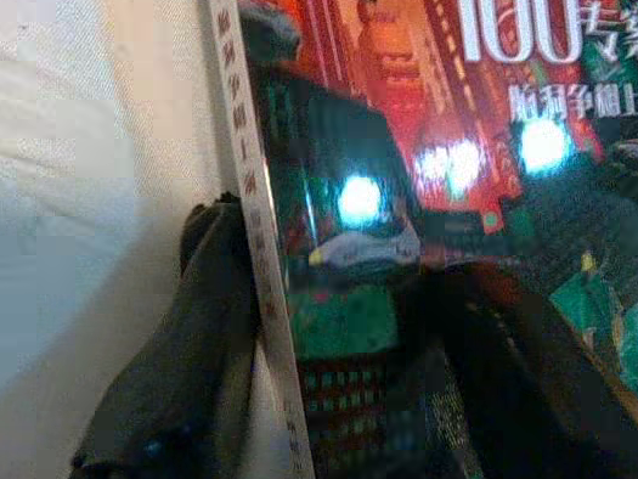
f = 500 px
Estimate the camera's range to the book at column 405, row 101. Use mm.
94 millimeters
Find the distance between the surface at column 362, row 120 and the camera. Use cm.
8.9 centimeters
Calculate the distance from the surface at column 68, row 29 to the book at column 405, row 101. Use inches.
2.5 inches
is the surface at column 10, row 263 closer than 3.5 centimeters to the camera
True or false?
False
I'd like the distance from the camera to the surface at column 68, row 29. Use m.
0.088 meters
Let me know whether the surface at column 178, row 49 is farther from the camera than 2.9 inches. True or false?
True
